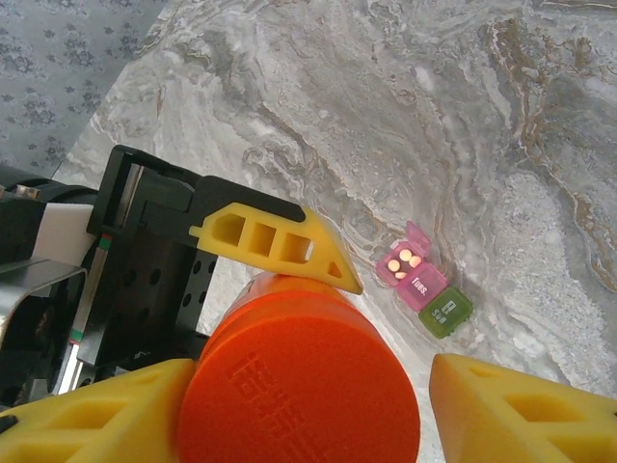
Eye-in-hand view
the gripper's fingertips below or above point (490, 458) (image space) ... above
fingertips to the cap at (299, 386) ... 2.1 centimeters
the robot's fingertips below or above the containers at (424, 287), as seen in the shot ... below
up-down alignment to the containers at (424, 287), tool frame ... down: 11.3 centimeters
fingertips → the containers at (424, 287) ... 25.7 centimeters
